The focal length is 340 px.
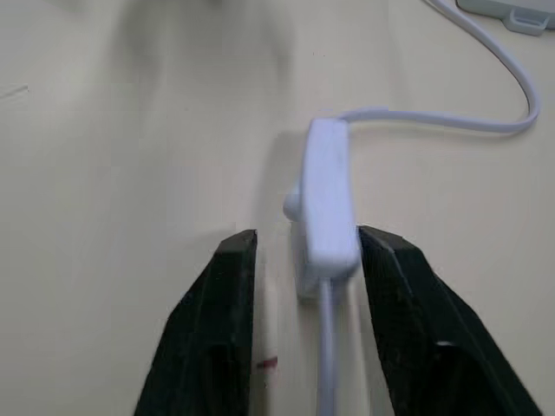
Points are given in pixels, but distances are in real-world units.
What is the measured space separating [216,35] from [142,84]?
0.053 m

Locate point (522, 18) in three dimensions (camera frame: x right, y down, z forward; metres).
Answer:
(0.164, -0.125, 0.223)

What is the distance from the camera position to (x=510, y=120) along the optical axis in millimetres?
178

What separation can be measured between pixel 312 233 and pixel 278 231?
0.043 m

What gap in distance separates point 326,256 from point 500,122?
0.148 meters

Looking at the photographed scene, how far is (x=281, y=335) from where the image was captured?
10.5cm

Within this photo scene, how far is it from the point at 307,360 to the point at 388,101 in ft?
0.429

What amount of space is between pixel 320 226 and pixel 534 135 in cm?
15.9

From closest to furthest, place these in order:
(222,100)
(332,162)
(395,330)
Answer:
(395,330)
(332,162)
(222,100)

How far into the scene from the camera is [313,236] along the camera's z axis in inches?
3.30

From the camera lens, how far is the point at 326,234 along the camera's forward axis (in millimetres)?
84

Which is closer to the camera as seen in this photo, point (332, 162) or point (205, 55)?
point (332, 162)

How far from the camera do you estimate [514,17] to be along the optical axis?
224 mm

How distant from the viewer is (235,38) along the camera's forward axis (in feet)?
0.607

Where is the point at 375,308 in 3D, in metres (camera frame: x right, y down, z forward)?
(0.025, 0.025, 0.083)

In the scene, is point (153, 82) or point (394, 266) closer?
point (394, 266)

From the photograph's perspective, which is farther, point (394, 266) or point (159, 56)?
point (159, 56)

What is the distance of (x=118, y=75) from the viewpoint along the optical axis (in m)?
0.160

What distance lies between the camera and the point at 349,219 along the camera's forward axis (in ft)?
0.287

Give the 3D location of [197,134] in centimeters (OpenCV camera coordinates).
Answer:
(-3.3, -3.2, 14.8)

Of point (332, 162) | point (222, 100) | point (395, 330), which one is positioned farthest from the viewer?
point (222, 100)

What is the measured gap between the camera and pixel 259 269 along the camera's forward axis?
0.117m

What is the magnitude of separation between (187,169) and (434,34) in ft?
0.598
